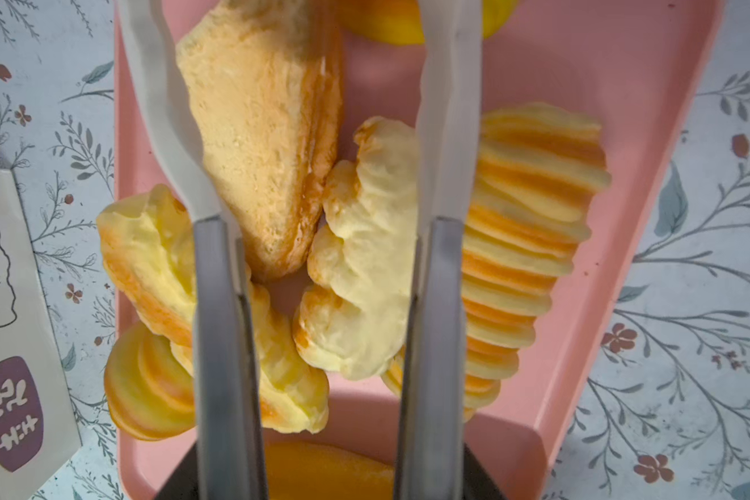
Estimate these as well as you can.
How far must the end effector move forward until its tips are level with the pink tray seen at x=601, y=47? Roughly 115 mm.
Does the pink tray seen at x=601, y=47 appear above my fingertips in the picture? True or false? True.
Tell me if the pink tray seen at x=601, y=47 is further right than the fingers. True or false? True.
